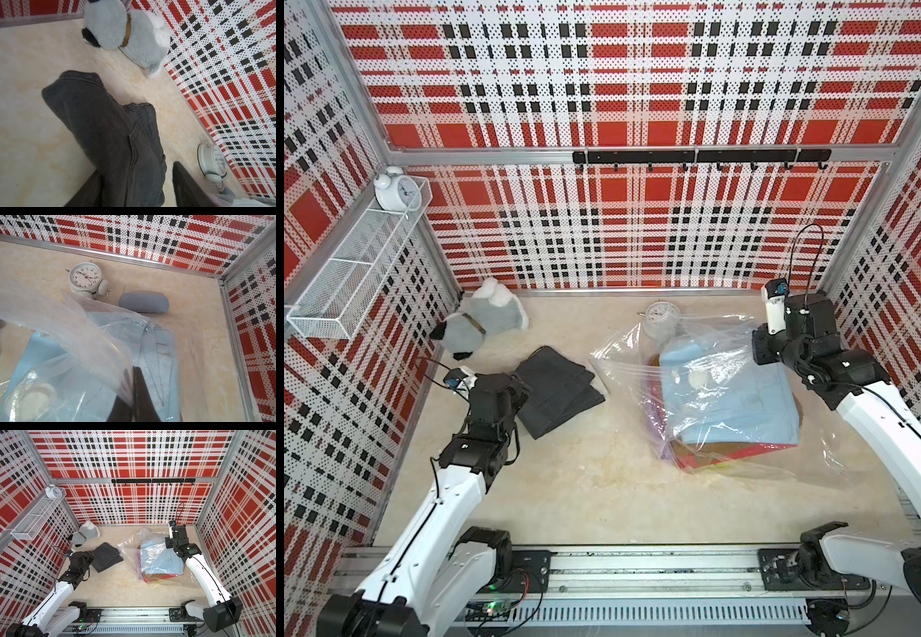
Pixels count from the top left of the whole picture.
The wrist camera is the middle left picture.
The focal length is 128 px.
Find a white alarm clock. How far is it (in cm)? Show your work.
Location: (85, 277)
Opposite edges: (70, 287), (103, 275)
Span in pixels = √((103 − 70)² + (287 − 275)²) = 35 px
Real span ≈ 10.8 cm
Distance = focal length × real span ÷ span in pixels = 128 × 10.8 ÷ 35 = 39.5 cm
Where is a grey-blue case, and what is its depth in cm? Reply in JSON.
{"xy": [143, 302], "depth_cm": 41.3}
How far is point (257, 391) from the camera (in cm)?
37.6
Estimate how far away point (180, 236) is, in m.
0.457
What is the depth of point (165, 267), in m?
0.544
